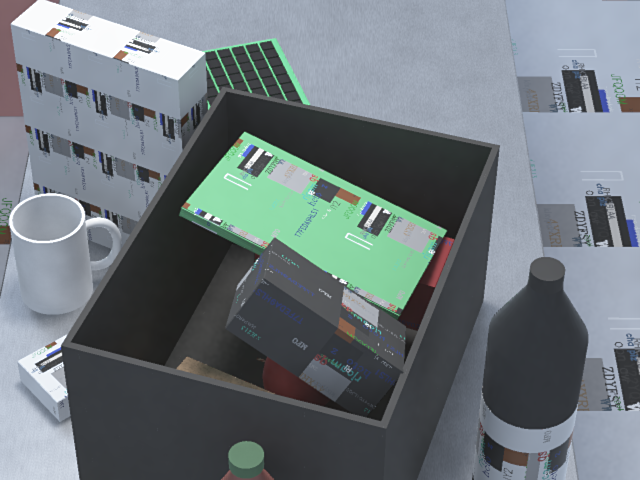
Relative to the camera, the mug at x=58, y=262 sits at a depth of 1.74 m.
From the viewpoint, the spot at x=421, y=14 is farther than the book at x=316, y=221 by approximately 0.61 m.
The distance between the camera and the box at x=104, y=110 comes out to 1.73 m.
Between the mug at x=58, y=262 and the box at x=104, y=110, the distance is 0.17 m.
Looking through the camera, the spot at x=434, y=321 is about 1.51 m away.
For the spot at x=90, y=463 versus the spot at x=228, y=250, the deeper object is the spot at x=228, y=250.
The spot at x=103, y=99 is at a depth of 1.72 m.
